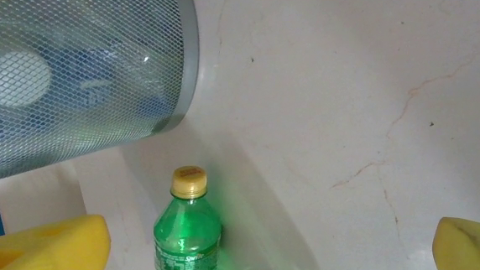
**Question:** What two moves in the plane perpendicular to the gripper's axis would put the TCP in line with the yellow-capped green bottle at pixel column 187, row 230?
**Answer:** 7.2 cm left, 14.5 cm down.

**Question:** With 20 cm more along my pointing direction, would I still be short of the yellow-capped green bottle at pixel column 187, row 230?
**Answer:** No.

